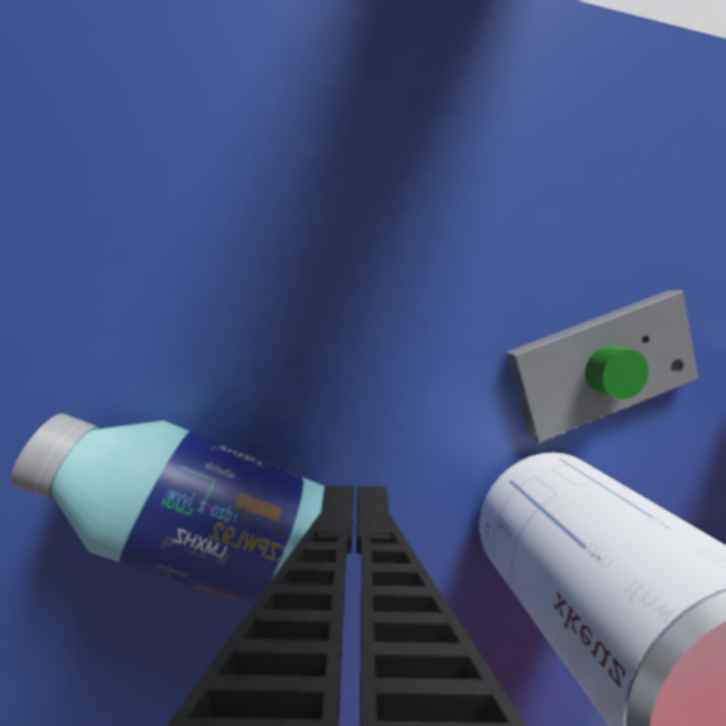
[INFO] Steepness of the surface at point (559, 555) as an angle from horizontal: 90°
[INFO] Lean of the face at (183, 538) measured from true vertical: 84°
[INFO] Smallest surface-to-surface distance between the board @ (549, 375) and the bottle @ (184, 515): 106 mm
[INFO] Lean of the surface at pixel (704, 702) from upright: 90°
